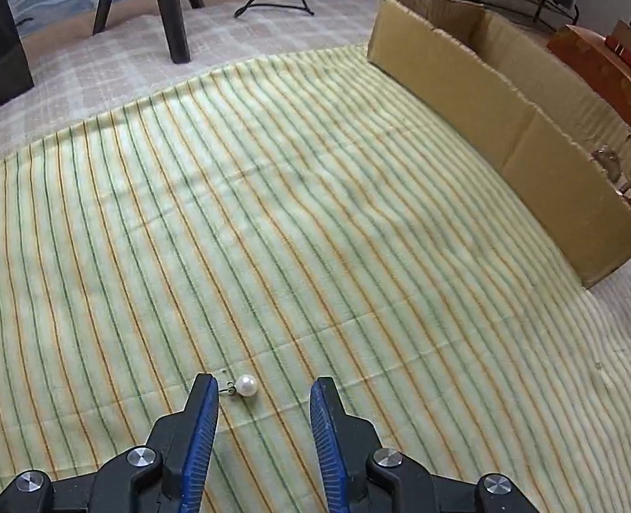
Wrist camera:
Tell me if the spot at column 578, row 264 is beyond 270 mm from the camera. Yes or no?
no
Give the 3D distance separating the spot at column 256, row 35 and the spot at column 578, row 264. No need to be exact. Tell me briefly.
It's about 313 mm.
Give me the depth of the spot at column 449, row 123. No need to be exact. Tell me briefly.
About 251 mm from the camera.
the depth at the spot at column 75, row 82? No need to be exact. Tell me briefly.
The depth is 229 mm.
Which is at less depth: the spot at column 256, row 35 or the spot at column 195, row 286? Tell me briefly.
I'd say the spot at column 195, row 286.
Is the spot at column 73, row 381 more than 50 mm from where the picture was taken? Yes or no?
yes
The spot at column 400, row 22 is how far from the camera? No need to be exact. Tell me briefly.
Close to 233 mm.
